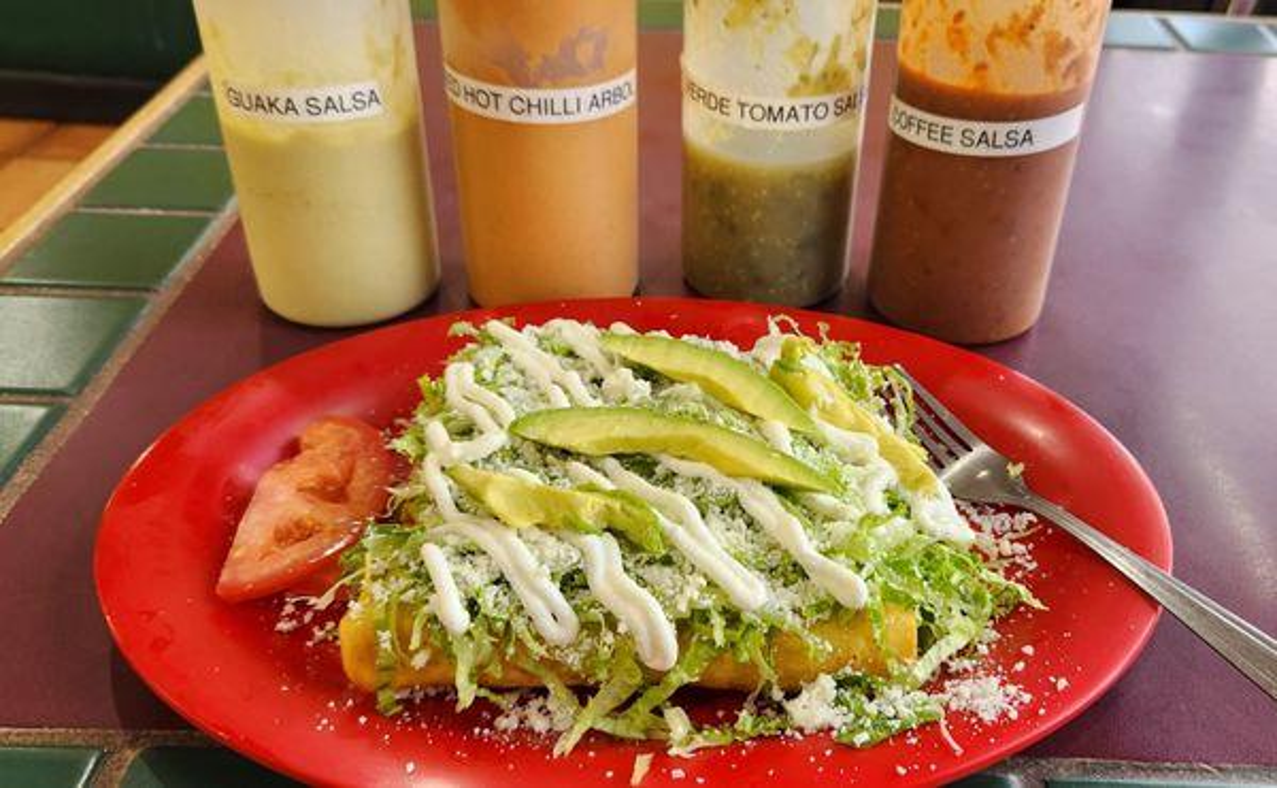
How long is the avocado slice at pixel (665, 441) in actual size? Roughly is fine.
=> It's about 9 centimetres long.
